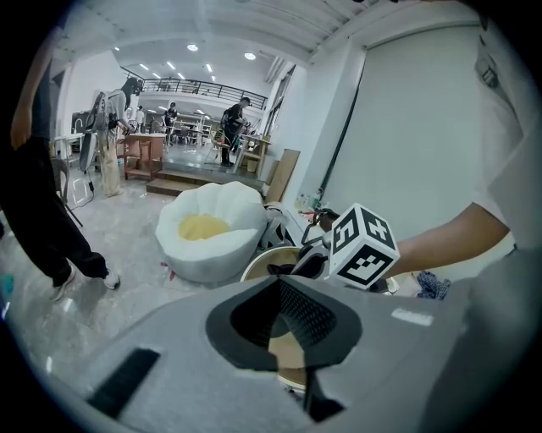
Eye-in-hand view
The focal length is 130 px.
[request] Is the camera more than 210 cm away from pixel <313, 227>?
Options: No | Yes
[reply] No
[request] I'm trying to figure out if pixel <191, 156> or the table at pixel <263, 258> is closer to the camera. Which?
Options: the table at pixel <263, 258> | pixel <191, 156>
[reply] the table at pixel <263, 258>
[request] Please tell me the depth of pixel <330, 130> as seen from the camera.
Options: 56.9 cm | 114.6 cm
[reply] 114.6 cm
[request] In this picture, how far from the camera is pixel <278, 216>?
Options: 161.8 cm | 115.0 cm
[reply] 115.0 cm
[request] Camera distance of pixel <314, 238>?
Options: 156.8 cm | 251.5 cm | 97.7 cm | 403.5 cm
[reply] 97.7 cm
[request] Let me know whether pixel <277, 212> is farther from the camera than 70 cm.
Options: No | Yes
[reply] Yes
